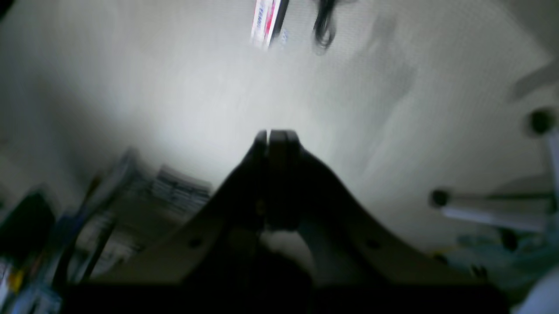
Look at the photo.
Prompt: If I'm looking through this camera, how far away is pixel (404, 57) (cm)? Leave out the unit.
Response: 18.8

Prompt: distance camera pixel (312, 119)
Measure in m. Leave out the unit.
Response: 0.238

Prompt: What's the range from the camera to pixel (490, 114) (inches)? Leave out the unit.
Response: 7.7

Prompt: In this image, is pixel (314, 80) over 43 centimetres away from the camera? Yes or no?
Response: No

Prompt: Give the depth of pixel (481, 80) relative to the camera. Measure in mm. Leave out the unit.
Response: 184

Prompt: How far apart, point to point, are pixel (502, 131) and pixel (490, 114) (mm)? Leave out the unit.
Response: 21

